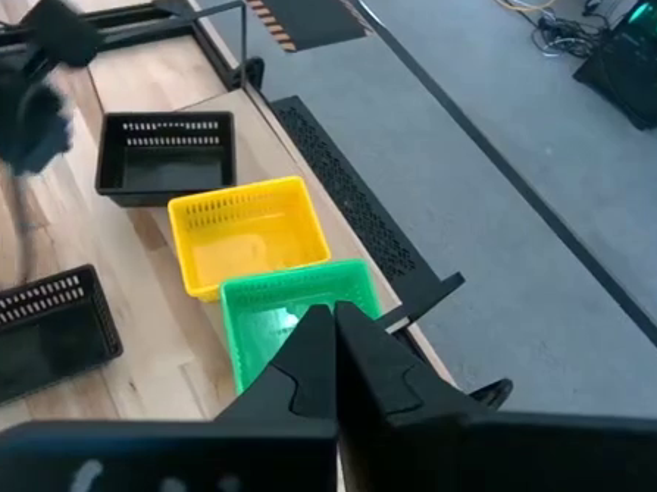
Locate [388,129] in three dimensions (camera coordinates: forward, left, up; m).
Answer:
(2.072, -0.250, 0.495)

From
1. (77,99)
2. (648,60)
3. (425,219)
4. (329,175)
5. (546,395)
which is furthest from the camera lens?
(648,60)

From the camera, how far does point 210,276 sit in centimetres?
54.7

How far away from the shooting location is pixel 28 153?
0.308 m

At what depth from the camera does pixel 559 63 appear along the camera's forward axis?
265.0 centimetres

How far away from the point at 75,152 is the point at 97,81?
0.146 meters

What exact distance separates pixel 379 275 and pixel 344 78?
68.88 inches

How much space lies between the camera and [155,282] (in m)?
0.568

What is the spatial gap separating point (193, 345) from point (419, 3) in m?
2.639

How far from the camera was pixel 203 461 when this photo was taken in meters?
0.034

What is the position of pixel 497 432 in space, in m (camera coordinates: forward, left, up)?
(0.040, -0.014, -0.015)

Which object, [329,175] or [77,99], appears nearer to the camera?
[77,99]

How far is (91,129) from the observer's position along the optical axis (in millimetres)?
659

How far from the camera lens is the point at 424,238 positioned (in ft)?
5.943

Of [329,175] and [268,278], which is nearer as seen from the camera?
[268,278]

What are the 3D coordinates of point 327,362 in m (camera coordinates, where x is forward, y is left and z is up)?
(0.076, 0.000, -0.018)

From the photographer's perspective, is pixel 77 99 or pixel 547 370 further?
pixel 547 370

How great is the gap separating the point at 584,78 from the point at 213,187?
8.503ft

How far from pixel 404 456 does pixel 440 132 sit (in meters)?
2.193

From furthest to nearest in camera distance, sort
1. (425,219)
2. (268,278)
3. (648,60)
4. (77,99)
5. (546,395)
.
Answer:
1. (648,60)
2. (425,219)
3. (546,395)
4. (77,99)
5. (268,278)

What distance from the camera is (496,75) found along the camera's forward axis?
96.80 inches

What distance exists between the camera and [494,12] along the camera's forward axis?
277.8 centimetres

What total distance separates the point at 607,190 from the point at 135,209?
2.176 meters
